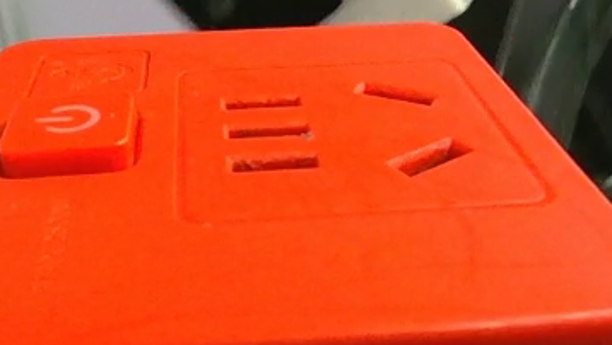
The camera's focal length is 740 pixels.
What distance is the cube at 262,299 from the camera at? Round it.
Estimated at 0.05 m.
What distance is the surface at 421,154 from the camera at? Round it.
Estimated at 0.07 m.
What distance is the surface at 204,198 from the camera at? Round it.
Estimated at 0.06 m.
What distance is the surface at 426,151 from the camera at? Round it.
Estimated at 0.07 m.
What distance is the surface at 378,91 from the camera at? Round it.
Estimated at 0.08 m.
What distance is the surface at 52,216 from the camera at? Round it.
Estimated at 0.06 m.
